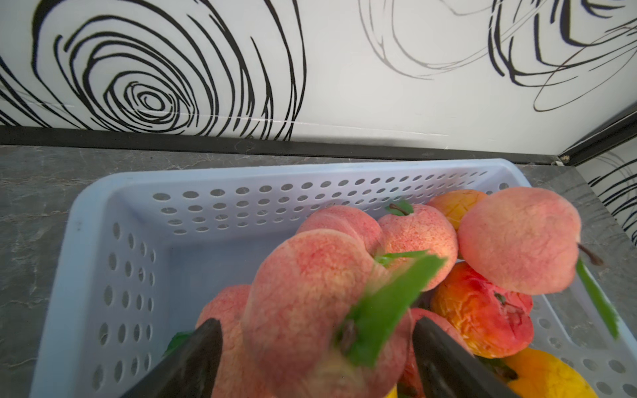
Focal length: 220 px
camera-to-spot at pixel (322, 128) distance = 294 mm
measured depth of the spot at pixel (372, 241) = 155 mm
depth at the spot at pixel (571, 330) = 259 mm
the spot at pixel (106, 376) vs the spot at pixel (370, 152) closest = the spot at pixel (106, 376)
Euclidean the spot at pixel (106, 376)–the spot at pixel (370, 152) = 316 mm
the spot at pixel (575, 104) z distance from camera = 367 mm
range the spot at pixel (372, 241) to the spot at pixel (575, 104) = 476 mm
